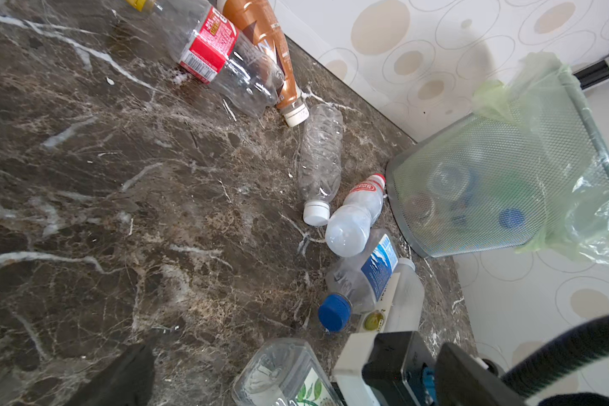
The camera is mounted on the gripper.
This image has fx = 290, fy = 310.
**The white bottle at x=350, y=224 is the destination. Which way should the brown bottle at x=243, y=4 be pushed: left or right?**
right

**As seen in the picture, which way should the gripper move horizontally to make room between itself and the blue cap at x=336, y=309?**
left

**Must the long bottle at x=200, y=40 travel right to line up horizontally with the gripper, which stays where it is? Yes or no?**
yes

